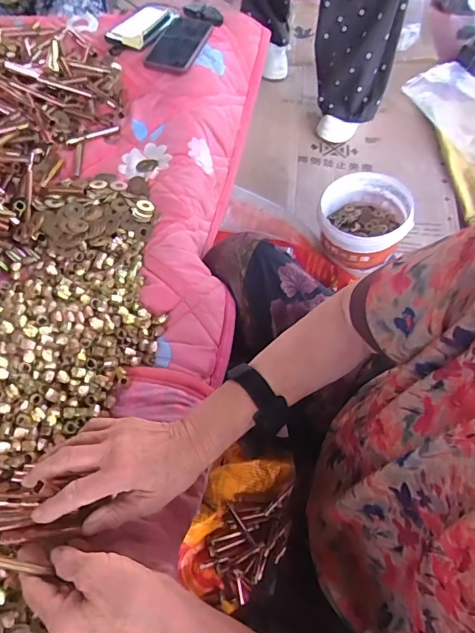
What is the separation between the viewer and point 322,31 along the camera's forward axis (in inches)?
52.75

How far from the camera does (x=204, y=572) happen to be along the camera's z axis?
831 millimetres

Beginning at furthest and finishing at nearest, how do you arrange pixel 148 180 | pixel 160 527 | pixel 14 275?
pixel 148 180
pixel 14 275
pixel 160 527

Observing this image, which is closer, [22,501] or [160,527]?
[22,501]

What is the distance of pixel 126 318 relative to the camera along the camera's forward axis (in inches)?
19.85

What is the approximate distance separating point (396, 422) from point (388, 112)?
1.41 m

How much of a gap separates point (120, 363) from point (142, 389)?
4.2 cm

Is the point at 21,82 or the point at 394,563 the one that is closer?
the point at 394,563

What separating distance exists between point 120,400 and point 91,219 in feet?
0.86

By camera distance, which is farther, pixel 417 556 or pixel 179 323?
pixel 179 323

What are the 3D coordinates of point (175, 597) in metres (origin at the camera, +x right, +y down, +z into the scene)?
(-0.046, 0.208, 0.304)

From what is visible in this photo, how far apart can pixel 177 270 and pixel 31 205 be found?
23.0 centimetres

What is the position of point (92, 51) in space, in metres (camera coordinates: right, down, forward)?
(-0.266, -0.484, 0.805)

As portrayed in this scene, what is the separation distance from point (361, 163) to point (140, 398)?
1255mm

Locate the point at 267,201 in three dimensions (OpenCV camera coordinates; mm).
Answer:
(80, -309, 1195)

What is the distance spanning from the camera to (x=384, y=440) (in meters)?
0.36

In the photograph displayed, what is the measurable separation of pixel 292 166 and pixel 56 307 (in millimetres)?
1153

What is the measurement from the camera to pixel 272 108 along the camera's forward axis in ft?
5.09

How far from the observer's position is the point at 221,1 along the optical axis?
2244 millimetres

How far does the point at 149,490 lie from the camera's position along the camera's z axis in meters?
0.36

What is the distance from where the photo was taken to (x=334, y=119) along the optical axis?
143.9cm

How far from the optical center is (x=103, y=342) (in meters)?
0.49

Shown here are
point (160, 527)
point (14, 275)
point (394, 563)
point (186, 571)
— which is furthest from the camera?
point (186, 571)
